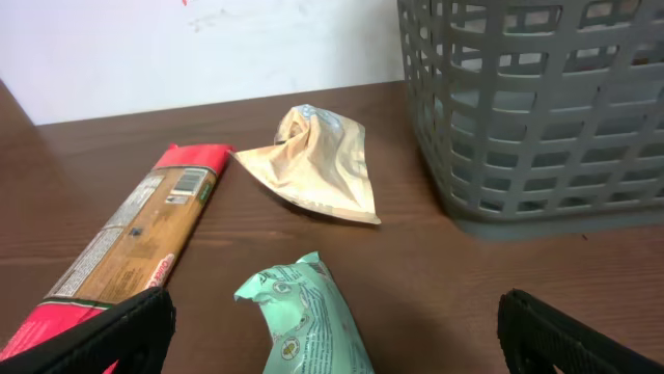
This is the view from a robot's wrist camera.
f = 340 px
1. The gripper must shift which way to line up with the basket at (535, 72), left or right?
right
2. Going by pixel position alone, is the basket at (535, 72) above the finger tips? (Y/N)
Y
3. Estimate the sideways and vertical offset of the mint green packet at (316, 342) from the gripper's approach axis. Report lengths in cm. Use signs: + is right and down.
-1.0, 9.6
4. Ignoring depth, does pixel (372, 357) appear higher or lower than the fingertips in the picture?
lower
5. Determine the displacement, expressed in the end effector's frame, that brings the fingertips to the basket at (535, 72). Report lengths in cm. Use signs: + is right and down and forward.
11.9, -4.7, 13.6
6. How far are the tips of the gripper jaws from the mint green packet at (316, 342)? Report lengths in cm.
11.8
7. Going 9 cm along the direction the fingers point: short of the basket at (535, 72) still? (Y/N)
Y
